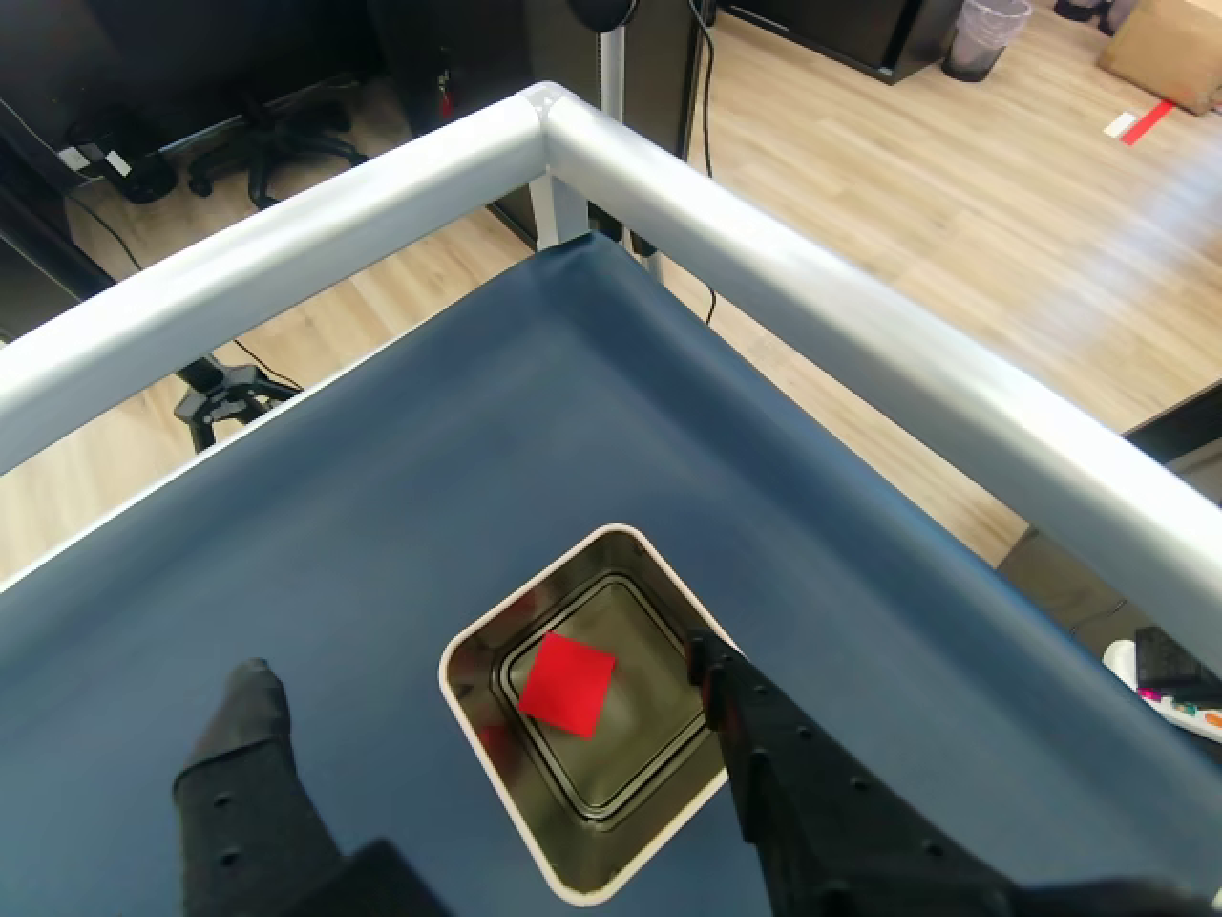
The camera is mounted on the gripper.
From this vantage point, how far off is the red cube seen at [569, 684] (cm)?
That's 19.0cm.
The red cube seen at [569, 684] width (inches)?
My estimate is 1.2in.
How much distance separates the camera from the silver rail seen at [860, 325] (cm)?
About 17.5cm.
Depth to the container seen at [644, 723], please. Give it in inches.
Roughly 7.6in.
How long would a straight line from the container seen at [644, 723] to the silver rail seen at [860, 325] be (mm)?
Straight line: 178mm.
